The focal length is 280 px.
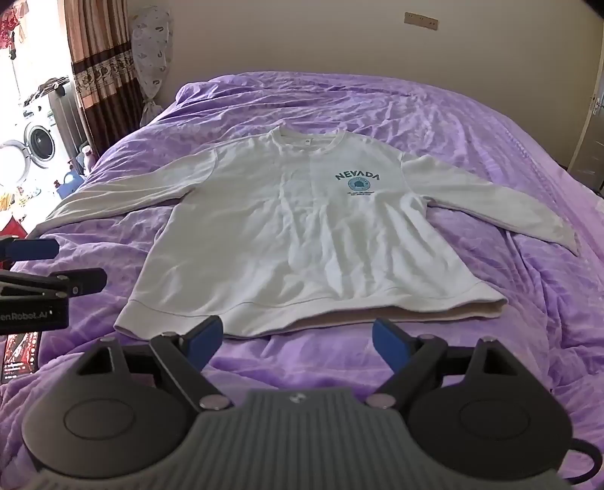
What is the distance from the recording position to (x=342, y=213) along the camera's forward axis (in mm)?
512

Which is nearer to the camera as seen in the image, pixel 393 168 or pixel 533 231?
pixel 533 231

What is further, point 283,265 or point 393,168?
point 393,168

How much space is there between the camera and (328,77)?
45.30 inches

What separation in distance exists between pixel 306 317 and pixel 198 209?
0.327 m

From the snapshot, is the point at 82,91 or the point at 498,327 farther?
the point at 82,91

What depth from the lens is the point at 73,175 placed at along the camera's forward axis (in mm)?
1404

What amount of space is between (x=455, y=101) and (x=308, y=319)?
1215 millimetres

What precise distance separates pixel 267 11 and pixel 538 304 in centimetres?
217.3

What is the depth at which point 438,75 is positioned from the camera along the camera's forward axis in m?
1.608

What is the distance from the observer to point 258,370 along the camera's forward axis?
0.240 metres

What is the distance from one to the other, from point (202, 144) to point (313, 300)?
0.597 m

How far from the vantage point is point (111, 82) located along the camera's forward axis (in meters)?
1.274

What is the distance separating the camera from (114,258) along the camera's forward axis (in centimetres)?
37.1

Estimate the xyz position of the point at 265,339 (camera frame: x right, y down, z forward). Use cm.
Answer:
(-3.3, 8.8, 28.0)

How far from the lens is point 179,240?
42.6cm

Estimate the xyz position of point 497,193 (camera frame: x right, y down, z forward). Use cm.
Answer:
(48.1, -14.5, 54.9)

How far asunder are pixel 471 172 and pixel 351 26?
63.80 inches

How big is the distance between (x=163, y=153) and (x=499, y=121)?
125.4 cm

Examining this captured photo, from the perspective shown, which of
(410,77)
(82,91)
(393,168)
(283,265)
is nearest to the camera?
(283,265)

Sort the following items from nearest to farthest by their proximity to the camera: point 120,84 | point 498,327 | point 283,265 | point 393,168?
1. point 498,327
2. point 283,265
3. point 393,168
4. point 120,84

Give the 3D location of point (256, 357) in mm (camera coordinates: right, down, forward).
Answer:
(-40, 99, 257)

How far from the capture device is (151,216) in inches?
18.72
